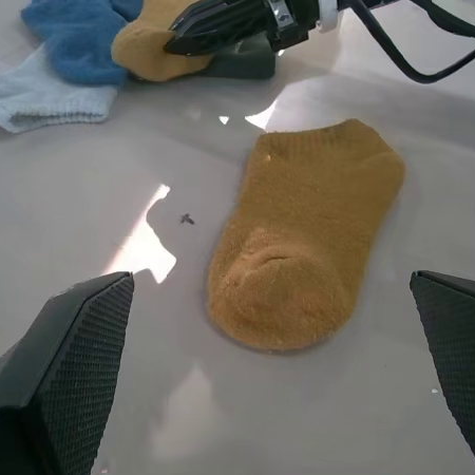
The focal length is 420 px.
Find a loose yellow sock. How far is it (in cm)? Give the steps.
Position in the image: (302, 243)
Edges: (235, 207), (369, 259)
Size in pixels = sqrt((369 - 235)^2 + (259 - 207)^2) = 144 px
Actual size ≈ 7.7 cm
Distance = focal length * actual size / size in pixels = 420 * 7.7 / 144 = 22.5 cm
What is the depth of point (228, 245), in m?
0.213
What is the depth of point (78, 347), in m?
0.070
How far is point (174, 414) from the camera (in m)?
0.159
